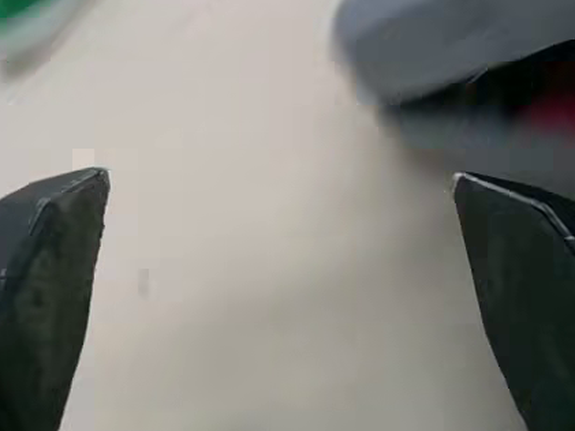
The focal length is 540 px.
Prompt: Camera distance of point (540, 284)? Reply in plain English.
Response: About 71 millimeters.

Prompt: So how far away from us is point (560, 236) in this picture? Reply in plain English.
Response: It's roughly 68 millimeters from the lens.

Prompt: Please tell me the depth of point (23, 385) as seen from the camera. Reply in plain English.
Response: Point (23, 385) sits about 63 millimeters away.

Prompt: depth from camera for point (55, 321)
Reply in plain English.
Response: Its depth is about 71 millimeters.

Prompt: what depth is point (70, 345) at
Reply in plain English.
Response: Roughly 77 millimeters.

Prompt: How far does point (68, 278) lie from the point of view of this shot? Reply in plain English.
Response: Estimated at 76 millimeters.

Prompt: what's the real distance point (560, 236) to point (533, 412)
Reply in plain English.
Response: Close to 25 millimeters.

